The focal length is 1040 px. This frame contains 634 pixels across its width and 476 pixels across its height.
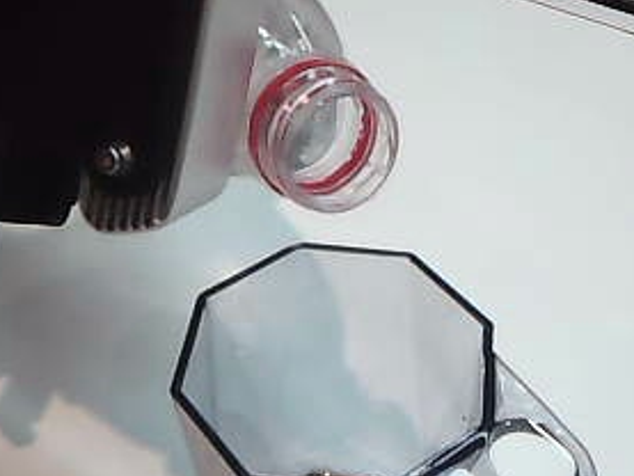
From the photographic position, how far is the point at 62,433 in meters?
0.360

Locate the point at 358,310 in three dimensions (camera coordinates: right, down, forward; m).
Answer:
(0.012, 0.020, 0.293)

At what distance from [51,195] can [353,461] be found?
5.56 inches

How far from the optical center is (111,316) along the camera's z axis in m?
0.397

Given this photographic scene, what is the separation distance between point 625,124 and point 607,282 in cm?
10.0

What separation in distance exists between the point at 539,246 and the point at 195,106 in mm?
255

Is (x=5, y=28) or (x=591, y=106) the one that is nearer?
(x=5, y=28)

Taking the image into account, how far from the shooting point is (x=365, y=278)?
284 millimetres

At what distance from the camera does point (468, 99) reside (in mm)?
491

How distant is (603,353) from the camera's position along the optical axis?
384 mm

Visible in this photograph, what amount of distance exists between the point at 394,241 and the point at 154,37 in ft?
0.798

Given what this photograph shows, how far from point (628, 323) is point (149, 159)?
0.249 m

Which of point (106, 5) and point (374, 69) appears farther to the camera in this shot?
point (374, 69)

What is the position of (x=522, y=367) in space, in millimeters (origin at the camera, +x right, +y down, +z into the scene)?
(75, 47, 379)

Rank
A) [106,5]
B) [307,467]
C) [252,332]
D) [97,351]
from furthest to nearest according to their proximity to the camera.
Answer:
1. [97,351]
2. [307,467]
3. [252,332]
4. [106,5]

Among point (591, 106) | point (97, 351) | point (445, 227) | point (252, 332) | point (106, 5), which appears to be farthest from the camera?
point (591, 106)

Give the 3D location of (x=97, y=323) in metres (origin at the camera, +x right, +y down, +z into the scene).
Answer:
(-0.084, 0.033, 0.395)

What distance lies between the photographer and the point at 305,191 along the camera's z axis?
0.763ft

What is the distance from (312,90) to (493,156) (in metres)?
0.254

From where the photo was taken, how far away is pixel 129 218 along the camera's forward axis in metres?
0.206

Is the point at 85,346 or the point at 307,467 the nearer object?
the point at 307,467

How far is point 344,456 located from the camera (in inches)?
13.24

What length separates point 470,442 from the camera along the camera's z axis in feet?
0.774
